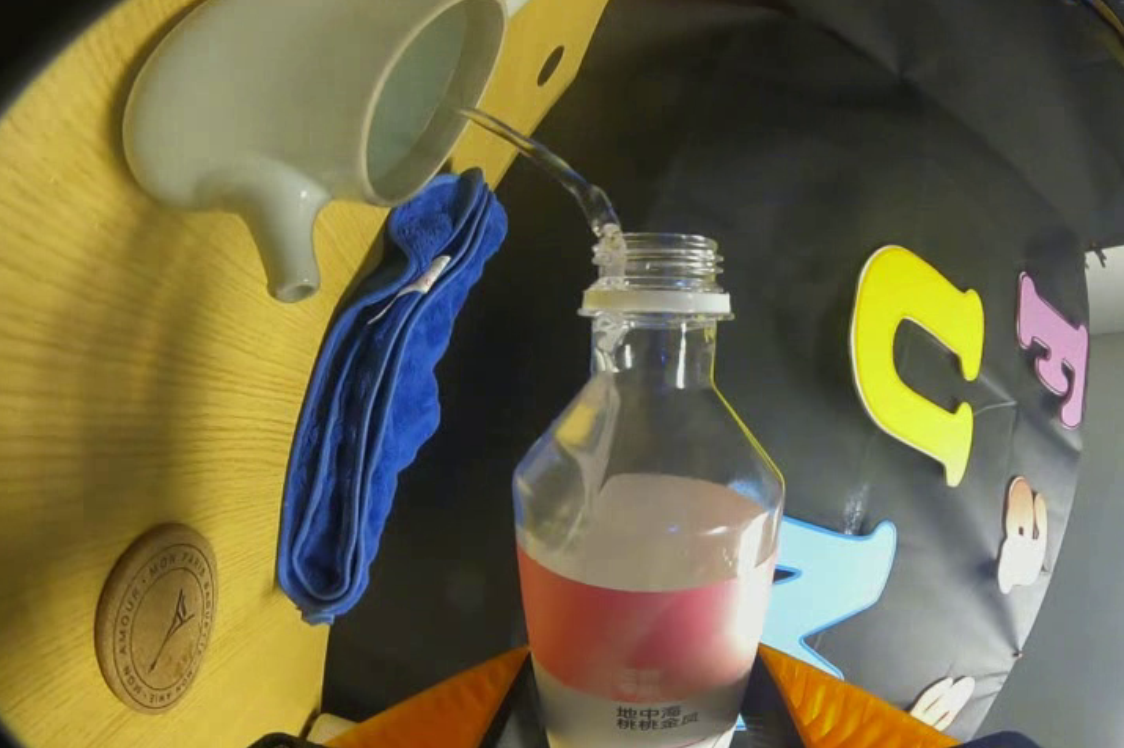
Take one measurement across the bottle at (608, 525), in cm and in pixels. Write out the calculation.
Physical size ≈ 5.0 cm
Opposite edges: (516, 525), (778, 525)
Size in pixels = 778 - 516 = 262 px
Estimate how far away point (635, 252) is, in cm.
8.9
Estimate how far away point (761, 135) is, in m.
0.505
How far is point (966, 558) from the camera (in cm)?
63.9
